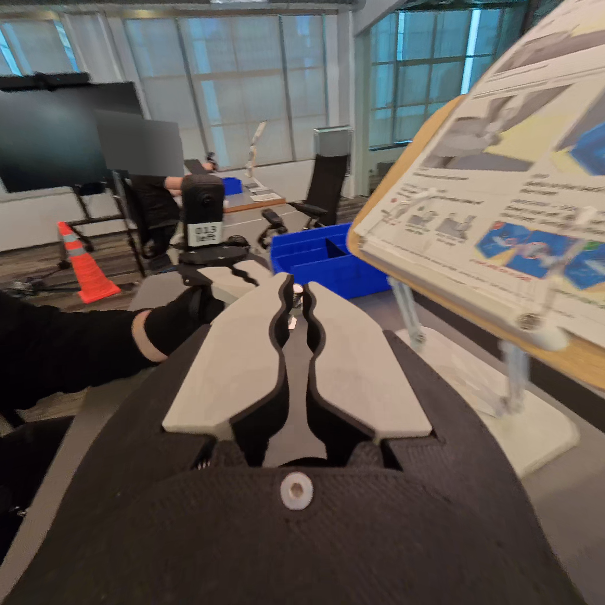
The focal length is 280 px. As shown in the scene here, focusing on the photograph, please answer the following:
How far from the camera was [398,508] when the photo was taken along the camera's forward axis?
4.9 cm

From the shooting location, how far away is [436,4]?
4.34m

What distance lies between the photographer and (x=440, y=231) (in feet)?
0.91

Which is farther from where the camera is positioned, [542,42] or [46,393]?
[46,393]

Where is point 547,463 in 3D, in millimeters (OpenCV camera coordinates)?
(233, 152, 270)

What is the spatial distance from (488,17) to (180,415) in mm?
7525

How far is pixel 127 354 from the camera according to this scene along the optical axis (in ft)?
1.34

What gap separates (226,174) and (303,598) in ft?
17.31

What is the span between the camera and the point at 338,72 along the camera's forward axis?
15.308ft

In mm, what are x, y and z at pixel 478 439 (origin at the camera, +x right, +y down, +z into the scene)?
(40, 31, 64)

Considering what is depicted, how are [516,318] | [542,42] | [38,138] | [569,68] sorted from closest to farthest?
1. [516,318]
2. [569,68]
3. [542,42]
4. [38,138]

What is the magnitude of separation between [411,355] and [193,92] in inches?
219.54

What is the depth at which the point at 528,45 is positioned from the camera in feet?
1.01

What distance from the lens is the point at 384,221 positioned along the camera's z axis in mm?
339

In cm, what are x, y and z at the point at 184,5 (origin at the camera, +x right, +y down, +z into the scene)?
(-144.9, -364.4, 328.0)

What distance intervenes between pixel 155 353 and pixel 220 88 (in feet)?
17.59

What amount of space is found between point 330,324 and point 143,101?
18.272ft

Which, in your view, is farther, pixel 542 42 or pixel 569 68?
pixel 542 42

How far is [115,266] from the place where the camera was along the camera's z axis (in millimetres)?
3277

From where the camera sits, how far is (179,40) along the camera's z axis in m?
3.90

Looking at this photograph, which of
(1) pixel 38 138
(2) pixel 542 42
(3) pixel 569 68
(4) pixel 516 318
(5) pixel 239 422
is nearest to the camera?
(5) pixel 239 422

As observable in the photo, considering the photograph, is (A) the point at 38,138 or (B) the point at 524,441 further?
(A) the point at 38,138

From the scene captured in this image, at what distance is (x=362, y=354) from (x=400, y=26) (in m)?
6.60
